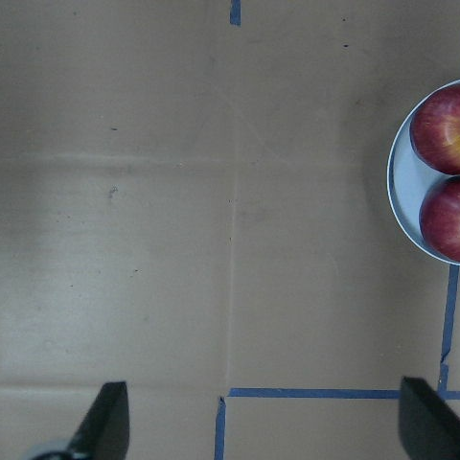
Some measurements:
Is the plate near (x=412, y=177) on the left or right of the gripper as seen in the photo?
right
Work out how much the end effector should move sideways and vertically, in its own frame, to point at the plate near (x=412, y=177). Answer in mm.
171 to the right, 84 up
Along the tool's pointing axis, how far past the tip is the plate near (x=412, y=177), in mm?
290
